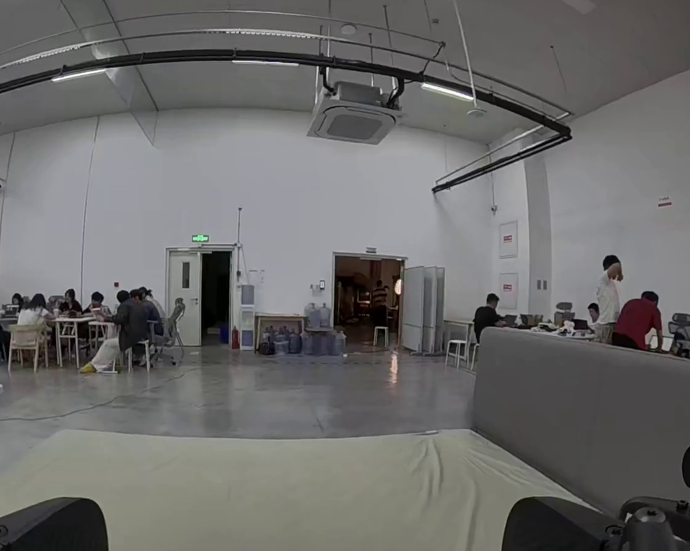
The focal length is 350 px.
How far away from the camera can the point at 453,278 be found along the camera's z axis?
316.78 inches

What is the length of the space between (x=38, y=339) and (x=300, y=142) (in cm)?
637.2

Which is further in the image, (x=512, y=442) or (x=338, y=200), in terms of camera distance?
(x=338, y=200)

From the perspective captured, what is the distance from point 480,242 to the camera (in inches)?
326.28

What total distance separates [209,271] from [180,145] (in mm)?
2890

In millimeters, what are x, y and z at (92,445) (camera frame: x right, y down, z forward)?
(-1013, 662, 1034)

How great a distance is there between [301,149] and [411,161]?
100.69 inches

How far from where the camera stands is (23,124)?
551.4 cm

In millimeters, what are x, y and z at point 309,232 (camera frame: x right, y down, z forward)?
(-738, -911, 7353)

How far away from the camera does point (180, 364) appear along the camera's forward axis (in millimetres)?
5042

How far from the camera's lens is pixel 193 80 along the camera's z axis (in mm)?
5842

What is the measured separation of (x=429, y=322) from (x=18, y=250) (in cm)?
933.9

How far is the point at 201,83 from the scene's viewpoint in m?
5.994

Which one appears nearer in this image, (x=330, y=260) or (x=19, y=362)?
(x=19, y=362)

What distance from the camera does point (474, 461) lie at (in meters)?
1.186

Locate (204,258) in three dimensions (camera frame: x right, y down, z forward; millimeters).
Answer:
(-3002, -436, 7124)

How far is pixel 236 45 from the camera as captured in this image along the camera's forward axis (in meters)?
4.827

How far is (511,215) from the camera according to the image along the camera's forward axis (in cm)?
784.7

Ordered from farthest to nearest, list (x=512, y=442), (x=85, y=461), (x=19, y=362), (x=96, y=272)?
1. (x=96, y=272)
2. (x=19, y=362)
3. (x=512, y=442)
4. (x=85, y=461)

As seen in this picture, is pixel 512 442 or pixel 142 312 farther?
pixel 142 312

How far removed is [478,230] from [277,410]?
22.634 ft

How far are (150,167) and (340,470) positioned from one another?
7.516 metres

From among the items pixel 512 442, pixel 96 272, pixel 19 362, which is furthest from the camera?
pixel 96 272
